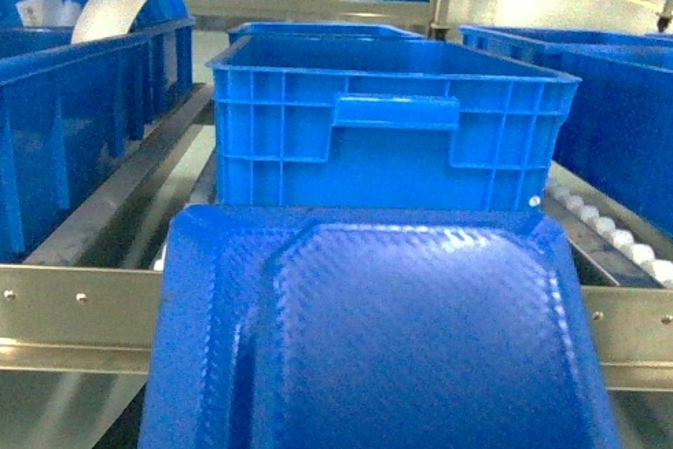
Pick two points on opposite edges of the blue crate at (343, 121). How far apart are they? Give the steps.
True span ≈ 29.7 cm
Endpoints: (216, 119), (560, 125)
Span in pixels = sqrt((560 - 216)^2 + (125 - 119)^2) = 344 px
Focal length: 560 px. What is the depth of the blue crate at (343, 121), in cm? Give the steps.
Distance from the camera = focal length * true span / span in pixels = 560 * 29.7 / 344 = 48.3 cm
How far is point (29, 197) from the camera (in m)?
0.485
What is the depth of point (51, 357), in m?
0.462
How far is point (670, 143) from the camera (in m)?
0.575
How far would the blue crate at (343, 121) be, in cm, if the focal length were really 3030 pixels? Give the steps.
Distance from the camera = focal length * true span / span in pixels = 3030 * 29.7 / 344 = 261.6 cm
